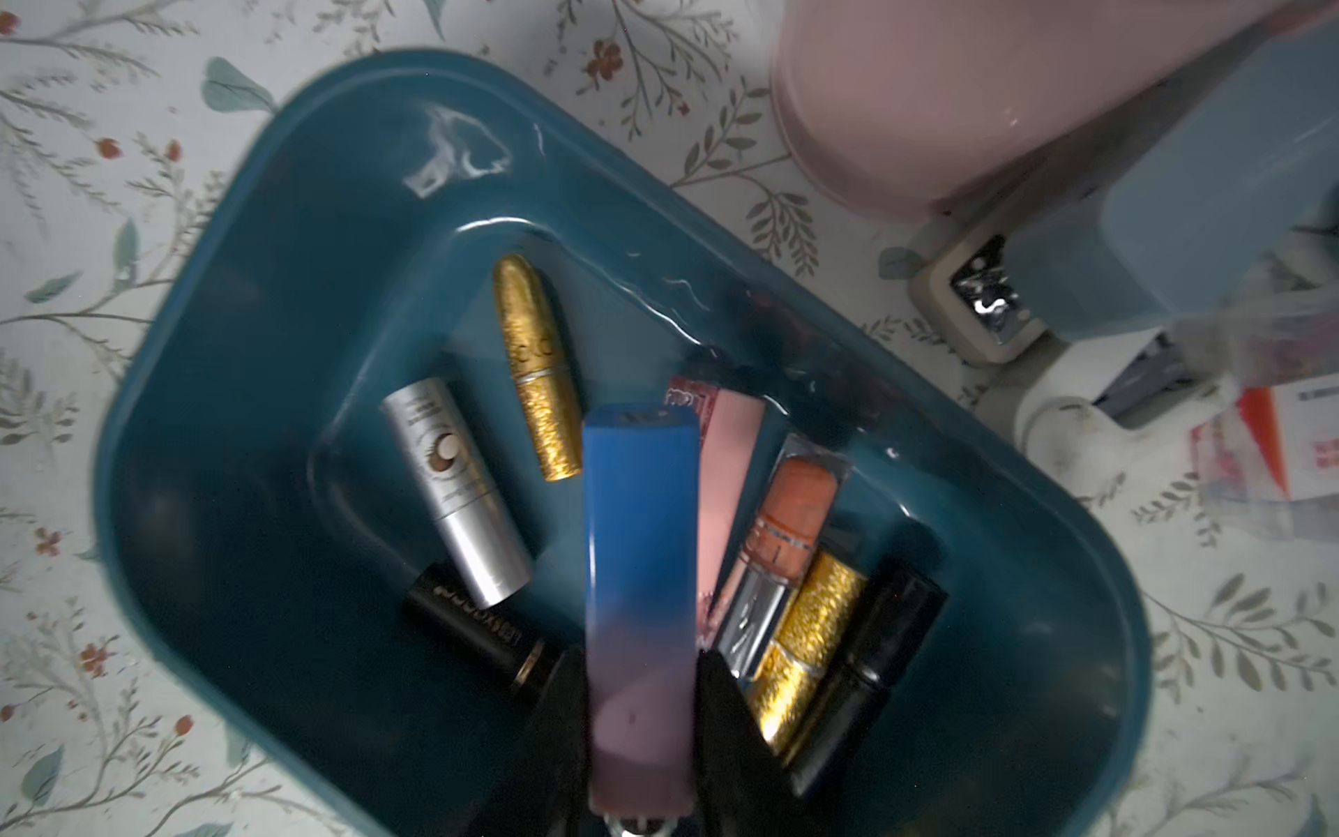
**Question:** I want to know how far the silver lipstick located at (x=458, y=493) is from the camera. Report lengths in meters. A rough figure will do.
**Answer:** Roughly 0.16 meters

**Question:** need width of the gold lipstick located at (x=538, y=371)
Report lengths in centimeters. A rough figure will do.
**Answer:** Roughly 2 centimeters

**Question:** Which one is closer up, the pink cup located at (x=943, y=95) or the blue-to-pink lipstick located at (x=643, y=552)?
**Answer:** The blue-to-pink lipstick

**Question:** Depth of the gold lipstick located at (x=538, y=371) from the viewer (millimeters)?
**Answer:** Roughly 157 millimeters

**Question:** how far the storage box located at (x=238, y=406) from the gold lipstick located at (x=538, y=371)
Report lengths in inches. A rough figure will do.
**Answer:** Roughly 3 inches

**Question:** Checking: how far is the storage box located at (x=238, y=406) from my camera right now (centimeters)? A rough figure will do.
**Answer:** Roughly 14 centimeters

